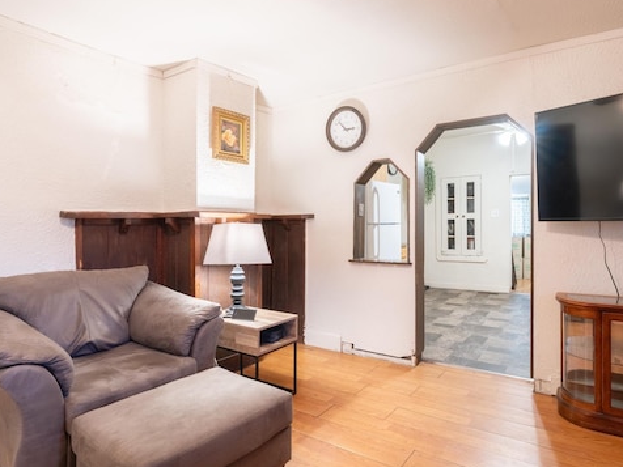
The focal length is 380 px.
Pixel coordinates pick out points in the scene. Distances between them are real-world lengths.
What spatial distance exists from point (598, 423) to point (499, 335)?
6.06ft

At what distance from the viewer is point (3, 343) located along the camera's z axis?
62.8 inches

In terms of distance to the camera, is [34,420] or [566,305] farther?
[566,305]

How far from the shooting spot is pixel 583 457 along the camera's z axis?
72.4 inches

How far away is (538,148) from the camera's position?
2403mm

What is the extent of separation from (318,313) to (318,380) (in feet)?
2.90

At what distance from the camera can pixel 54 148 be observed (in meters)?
2.67

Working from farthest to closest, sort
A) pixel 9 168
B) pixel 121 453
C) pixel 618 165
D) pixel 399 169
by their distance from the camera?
1. pixel 399 169
2. pixel 9 168
3. pixel 618 165
4. pixel 121 453

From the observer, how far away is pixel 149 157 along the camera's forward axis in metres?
3.20

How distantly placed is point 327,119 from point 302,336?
2.15 meters

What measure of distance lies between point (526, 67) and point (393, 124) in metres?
1.08

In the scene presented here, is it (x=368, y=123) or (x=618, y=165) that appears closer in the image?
(x=618, y=165)

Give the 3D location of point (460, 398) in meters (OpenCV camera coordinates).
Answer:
(1.03, 1.13, 2.54)

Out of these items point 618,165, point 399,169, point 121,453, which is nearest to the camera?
point 121,453

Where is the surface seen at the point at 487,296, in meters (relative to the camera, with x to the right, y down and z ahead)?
(2.86, 1.01, 5.92)

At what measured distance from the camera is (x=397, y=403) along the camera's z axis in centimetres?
249

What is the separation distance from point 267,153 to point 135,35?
1.66 m

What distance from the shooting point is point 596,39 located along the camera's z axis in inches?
92.0

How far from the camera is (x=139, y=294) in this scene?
2568mm

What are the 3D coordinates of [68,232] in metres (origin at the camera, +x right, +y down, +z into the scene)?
(-1.64, -0.01, 2.73)

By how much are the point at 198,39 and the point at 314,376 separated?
2596 millimetres

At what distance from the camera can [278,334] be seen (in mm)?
2642

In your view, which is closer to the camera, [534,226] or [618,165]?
[618,165]
